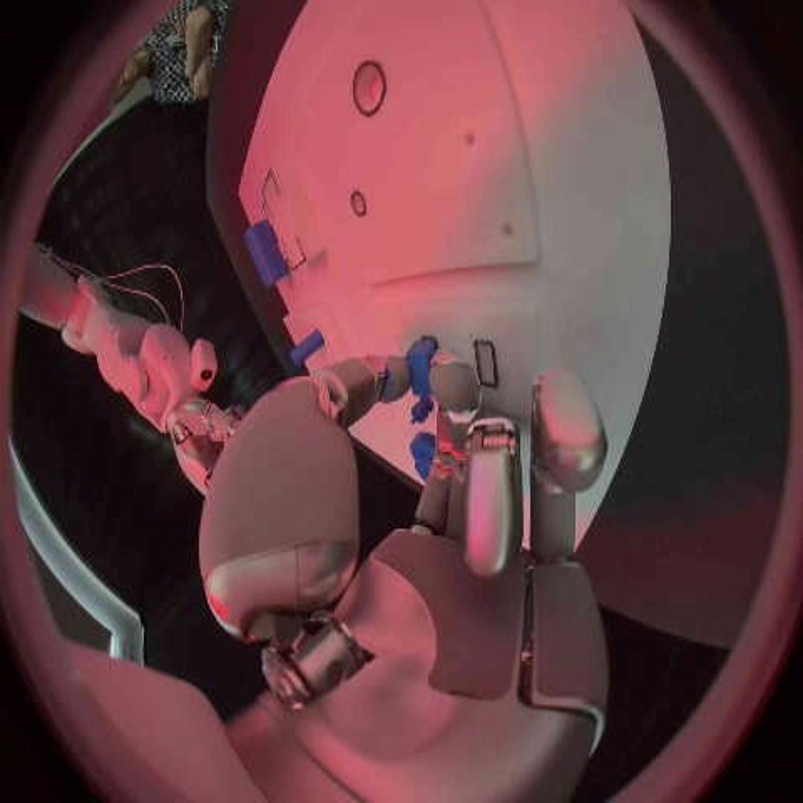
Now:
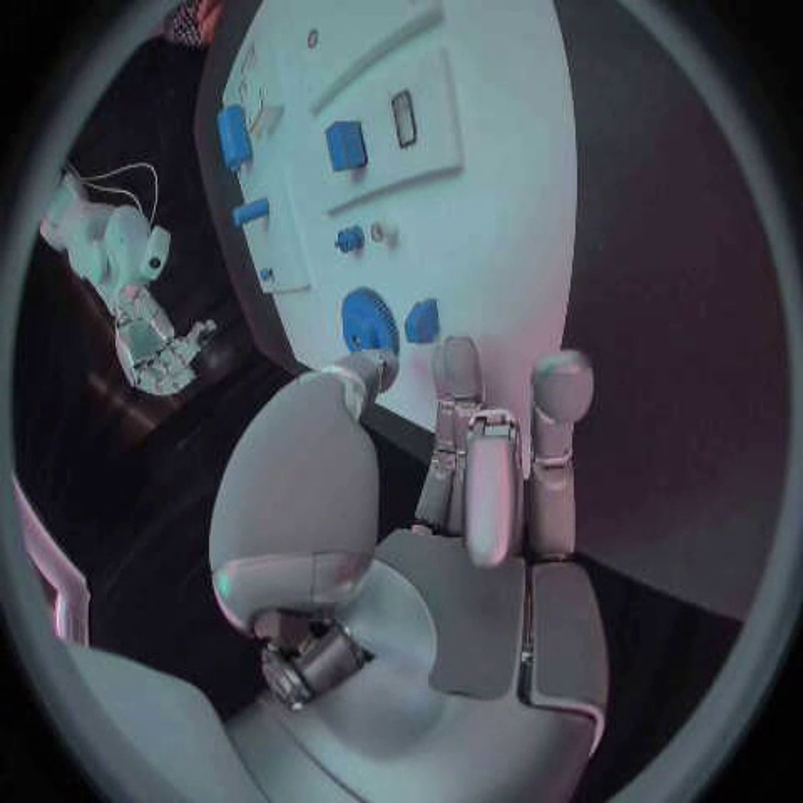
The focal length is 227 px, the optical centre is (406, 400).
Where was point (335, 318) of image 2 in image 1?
[400, 435]
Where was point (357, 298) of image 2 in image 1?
[429, 447]
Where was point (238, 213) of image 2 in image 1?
[295, 353]
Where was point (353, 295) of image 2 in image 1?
[425, 442]
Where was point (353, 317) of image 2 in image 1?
[426, 458]
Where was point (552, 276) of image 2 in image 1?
[594, 485]
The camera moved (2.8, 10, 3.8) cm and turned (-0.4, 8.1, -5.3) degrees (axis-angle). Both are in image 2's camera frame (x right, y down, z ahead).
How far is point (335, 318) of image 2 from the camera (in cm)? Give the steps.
Same point in image 1: (400, 435)
Lens distortion: too large to triangulate
Depth ≈ 23.2 cm
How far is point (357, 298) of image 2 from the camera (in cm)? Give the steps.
Same point in image 1: (429, 447)
Lens distortion: too large to triangulate
Depth ≈ 17.5 cm
